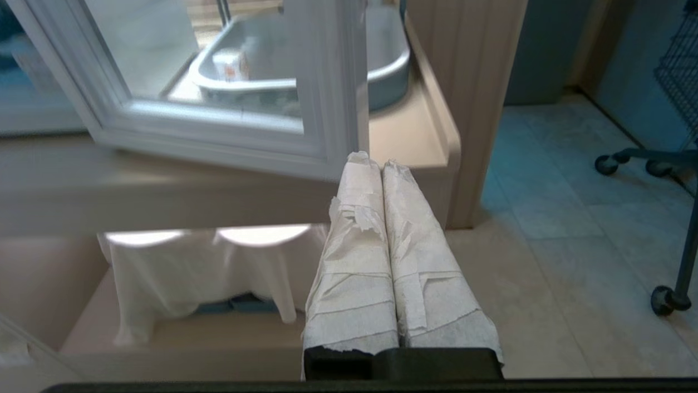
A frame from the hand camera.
range delta pixel (299, 263) minus pixel (59, 231) (cm): 19.6
range delta pixel (501, 283) minus pixel (310, 35) (cm): 99.9
range delta pixel (684, 195) minus pixel (305, 231) (cm): 82.1
camera-to-pixel (669, 141) distance (cm): 161.5
distance between pixel (501, 283) and pixel (310, 35) (cm): 123.5
measured distance pixel (684, 195) to pixel (305, 231) (cm): 170.7
